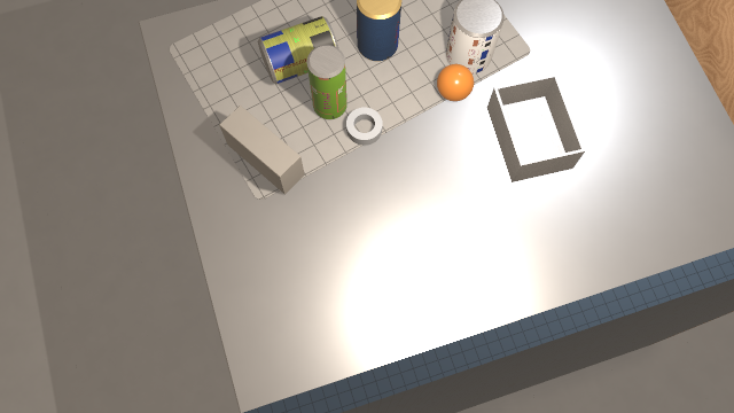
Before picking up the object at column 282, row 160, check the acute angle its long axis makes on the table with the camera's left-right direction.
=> about 42 degrees
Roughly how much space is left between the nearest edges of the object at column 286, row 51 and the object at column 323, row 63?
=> about 25 mm
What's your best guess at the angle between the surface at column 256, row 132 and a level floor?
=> about 0 degrees
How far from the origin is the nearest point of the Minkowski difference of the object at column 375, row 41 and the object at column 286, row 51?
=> about 38 mm
